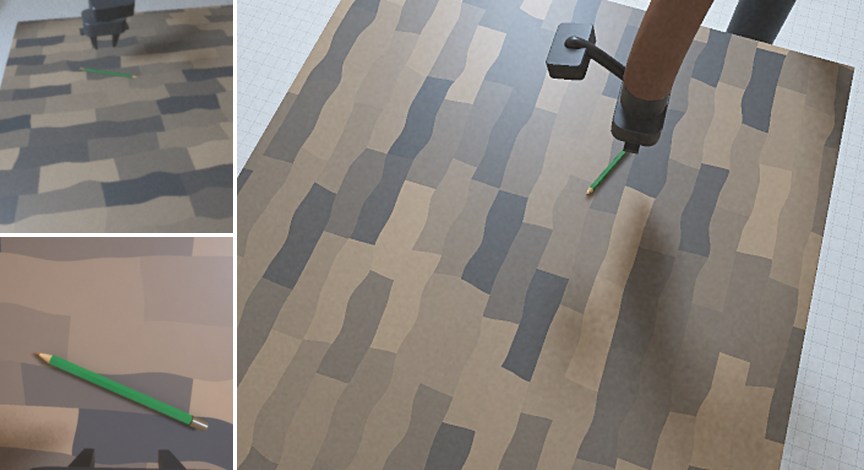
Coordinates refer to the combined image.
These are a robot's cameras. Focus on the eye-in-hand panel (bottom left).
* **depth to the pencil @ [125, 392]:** 197 millimetres
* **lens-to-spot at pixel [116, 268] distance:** 185 millimetres
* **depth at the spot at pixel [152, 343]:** 196 millimetres
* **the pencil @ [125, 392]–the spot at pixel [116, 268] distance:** 94 millimetres
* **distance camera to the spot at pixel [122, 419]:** 212 millimetres
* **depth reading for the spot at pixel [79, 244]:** 182 millimetres
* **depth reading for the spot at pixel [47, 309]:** 193 millimetres
